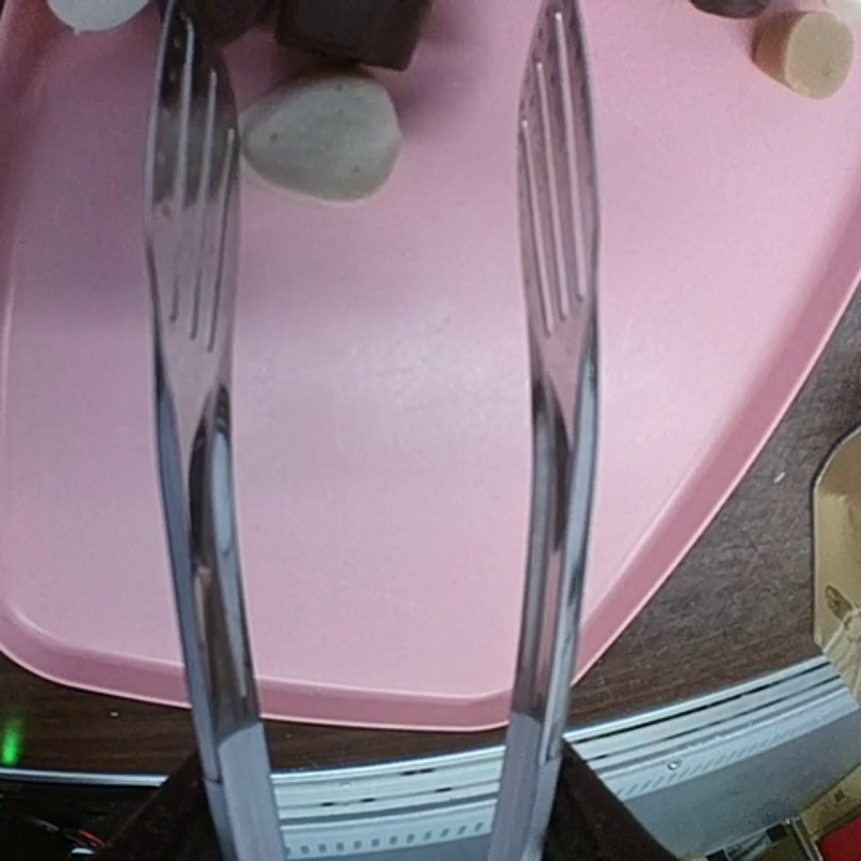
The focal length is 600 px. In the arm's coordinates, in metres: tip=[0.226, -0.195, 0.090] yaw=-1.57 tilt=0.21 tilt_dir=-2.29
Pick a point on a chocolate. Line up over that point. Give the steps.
Chocolate: pixel (354, 31)
Where the gripper would land: (334, 480)
Offset right in the image: about 0.004 m
Offset up in the image: about 0.109 m
Image right, in the arm's axes = (cos(yaw), sin(yaw)) = (cos(-1.57), sin(-1.57)) = (0.001, -1.000)
Image up, in the arm's axes = (-sin(yaw), cos(yaw)) = (1.000, 0.001)
Move = offset right * image right + offset up * image up = 0.004 * (0.001, -1.000) + 0.109 * (1.000, 0.001) = (0.109, -0.004) m
New position = tip + move = (0.226, -0.195) + (0.109, -0.004) = (0.335, -0.199) m
Length of the move = sqrt(0.109^2 + (-0.004)^2) = 0.109 m
Lined up already (within 0.02 m)? 0.109 >= 0.02, so no
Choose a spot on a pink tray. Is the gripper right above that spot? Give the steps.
Pink tray: pixel (752, 192)
Where the gripper would land: (334, 480)
Offset right in the image: about 0.112 m
Offset up in the image: about 0.083 m
Image right, in the arm's axes = (cos(yaw), sin(yaw)) = (cos(-1.57), sin(-1.57)) = (0.001, -1.000)
Image up, in the arm's axes = (-sin(yaw), cos(yaw)) = (1.000, 0.001)
Move = offset right * image right + offset up * image up = 0.112 * (0.001, -1.000) + 0.083 * (1.000, 0.001) = (0.083, -0.112) m
New position = tip + move = (0.226, -0.195) + (0.083, -0.112) = (0.309, -0.307) m
Length of the move = sqrt(0.083^2 + (-0.112)^2) = 0.139 m
Lined up (within 0.02 m)? 0.139 >= 0.02, so no
